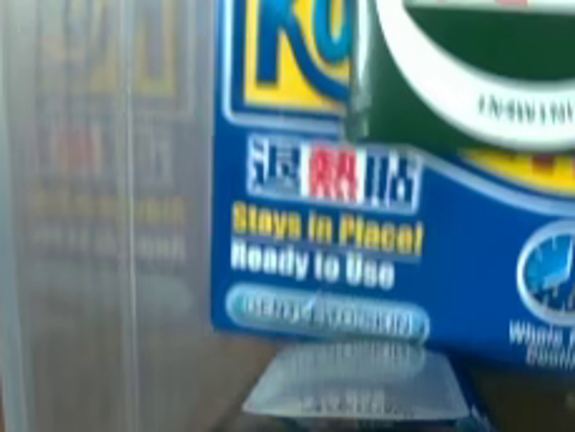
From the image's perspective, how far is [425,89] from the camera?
13.9cm

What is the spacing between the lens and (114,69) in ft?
0.698

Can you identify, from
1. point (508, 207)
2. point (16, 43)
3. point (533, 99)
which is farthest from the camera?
point (16, 43)

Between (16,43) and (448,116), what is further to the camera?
(16,43)

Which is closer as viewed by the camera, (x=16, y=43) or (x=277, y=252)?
(x=277, y=252)

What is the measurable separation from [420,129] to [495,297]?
0.048 metres

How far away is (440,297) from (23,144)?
0.121 meters

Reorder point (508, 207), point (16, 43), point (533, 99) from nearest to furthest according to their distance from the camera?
1. point (533, 99)
2. point (508, 207)
3. point (16, 43)

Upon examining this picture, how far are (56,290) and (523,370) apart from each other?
132mm

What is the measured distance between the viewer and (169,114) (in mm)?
212

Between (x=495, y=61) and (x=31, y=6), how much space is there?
0.426ft

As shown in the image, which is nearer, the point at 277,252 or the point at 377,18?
the point at 377,18

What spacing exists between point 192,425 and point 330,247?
0.289ft

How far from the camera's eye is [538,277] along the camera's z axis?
168mm

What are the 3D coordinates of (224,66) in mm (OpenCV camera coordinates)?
(-13, -31, 173)

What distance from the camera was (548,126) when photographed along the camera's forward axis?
13.6 centimetres

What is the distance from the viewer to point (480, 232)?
0.168m

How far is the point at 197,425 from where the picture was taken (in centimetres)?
23.6

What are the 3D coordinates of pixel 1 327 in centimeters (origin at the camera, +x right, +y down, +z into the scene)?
(-8.3, 3.3, 24.3)

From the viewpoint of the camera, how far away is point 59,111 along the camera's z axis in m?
0.220

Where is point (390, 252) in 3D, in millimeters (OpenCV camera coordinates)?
(22, 8, 174)

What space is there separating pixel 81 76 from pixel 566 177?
125mm

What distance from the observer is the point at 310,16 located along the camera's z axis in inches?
6.51
